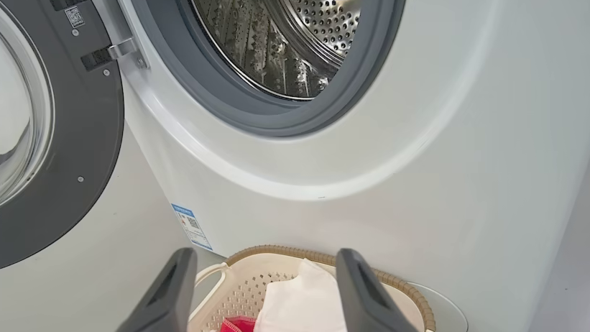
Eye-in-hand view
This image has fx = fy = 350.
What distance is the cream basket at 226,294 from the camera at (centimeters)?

50.6

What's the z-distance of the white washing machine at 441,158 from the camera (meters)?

0.326

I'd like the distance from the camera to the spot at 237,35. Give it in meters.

0.564

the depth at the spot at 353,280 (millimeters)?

89

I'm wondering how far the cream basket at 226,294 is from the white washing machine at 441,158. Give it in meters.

0.352

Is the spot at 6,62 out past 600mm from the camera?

No.

